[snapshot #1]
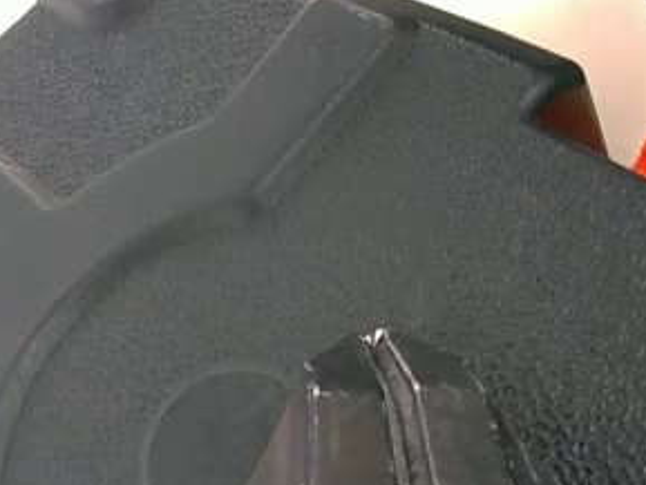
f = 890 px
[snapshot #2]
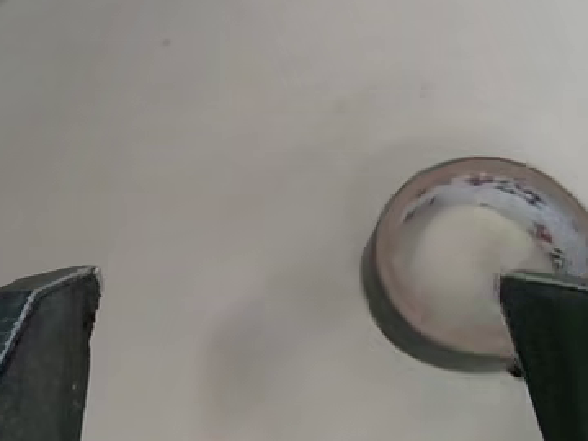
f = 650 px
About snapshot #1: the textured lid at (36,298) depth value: 0.138 meters
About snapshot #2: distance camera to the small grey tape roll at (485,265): 0.160 meters
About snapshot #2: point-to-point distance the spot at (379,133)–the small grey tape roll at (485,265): 0.043 meters
